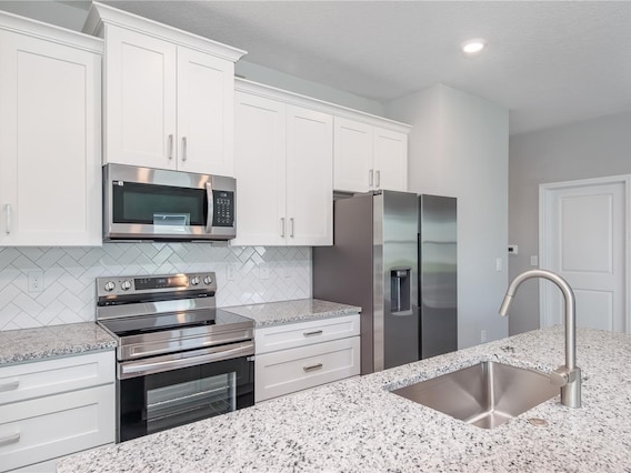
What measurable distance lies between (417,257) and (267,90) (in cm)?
151

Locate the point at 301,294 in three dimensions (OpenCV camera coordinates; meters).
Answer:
(-0.11, 0.45, 3.21)

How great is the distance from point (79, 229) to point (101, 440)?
978 millimetres

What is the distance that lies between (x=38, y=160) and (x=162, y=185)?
56cm

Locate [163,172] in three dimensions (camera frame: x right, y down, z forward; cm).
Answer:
(-81, -34, 219)

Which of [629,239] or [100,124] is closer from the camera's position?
[100,124]

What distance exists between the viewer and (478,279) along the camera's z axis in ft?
12.1

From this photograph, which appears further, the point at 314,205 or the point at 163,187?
the point at 314,205

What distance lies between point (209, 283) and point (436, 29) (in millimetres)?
2130

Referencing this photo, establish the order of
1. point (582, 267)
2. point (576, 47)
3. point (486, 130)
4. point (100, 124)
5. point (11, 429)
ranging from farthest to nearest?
1. point (582, 267)
2. point (486, 130)
3. point (576, 47)
4. point (100, 124)
5. point (11, 429)

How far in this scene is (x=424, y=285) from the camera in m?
2.89

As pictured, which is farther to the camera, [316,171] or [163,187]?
[316,171]

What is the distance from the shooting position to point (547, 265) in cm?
476

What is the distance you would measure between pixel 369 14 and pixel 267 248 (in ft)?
5.44

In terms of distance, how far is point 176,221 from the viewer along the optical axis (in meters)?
2.24

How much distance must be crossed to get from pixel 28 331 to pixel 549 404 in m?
2.25

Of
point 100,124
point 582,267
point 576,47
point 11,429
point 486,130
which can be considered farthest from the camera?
point 582,267

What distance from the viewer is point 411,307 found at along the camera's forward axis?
9.24 ft

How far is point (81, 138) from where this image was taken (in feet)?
6.64

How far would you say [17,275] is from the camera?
210 cm

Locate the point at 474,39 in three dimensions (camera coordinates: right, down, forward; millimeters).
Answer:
(1017, -1258, 2638)

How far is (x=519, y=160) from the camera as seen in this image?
505 cm

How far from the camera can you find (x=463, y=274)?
140 inches
